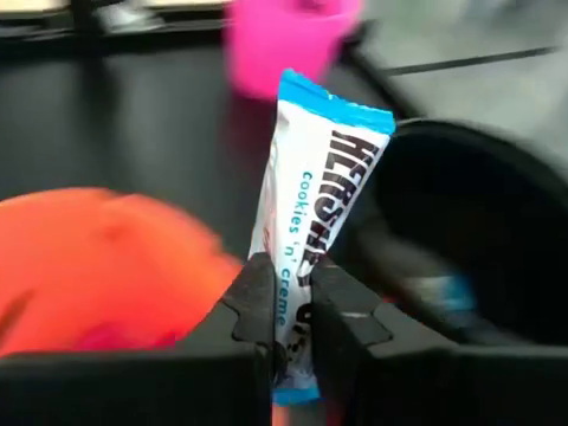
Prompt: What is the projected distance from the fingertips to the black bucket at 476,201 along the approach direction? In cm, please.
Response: 20.9 centimeters

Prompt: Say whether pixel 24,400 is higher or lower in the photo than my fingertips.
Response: lower

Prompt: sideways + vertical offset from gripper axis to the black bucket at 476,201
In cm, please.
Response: right 17.8 centimeters / down 4.9 centimeters

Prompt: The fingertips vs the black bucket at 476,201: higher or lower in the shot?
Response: lower

